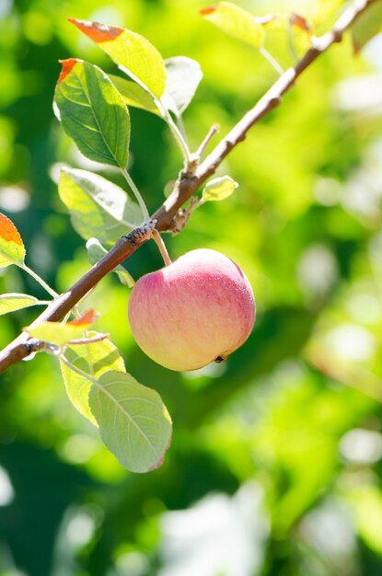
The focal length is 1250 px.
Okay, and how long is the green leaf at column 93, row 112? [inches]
about 2.4 in
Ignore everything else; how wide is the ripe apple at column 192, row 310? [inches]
about 2.5 in
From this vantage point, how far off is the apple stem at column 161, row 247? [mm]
about 631 mm
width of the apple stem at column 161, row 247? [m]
about 0.004 m
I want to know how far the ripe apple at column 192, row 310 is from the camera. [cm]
about 61.3 cm
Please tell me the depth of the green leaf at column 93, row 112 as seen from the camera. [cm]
about 64.4 cm
